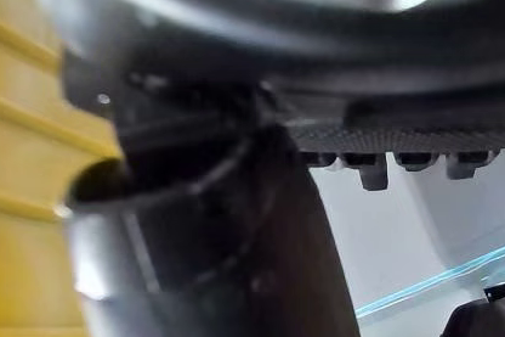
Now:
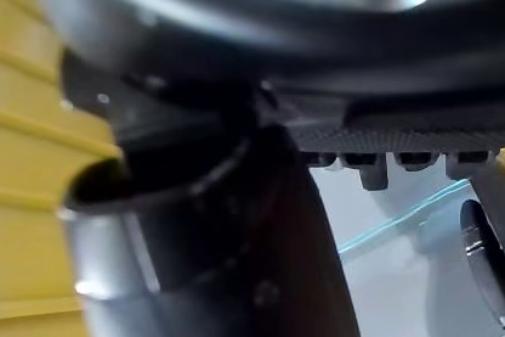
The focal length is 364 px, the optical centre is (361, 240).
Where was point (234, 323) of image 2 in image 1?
on the gripper
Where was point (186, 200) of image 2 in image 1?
on the gripper
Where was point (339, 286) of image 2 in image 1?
on the gripper
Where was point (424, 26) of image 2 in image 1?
on the gripper
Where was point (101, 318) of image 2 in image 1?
on the gripper
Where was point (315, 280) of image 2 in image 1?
on the gripper
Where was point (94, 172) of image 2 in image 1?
on the gripper
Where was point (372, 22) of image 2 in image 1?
on the gripper
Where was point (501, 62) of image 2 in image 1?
on the gripper
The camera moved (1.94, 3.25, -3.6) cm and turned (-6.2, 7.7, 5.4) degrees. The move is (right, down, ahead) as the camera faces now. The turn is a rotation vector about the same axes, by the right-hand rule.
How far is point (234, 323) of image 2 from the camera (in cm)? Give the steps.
Same point in image 1: it moves with the camera, so can't triangulate
Depth ≈ 5.0 cm
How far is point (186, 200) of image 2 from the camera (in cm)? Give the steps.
Same point in image 1: it moves with the camera, so can't triangulate
Depth ≈ 4.5 cm
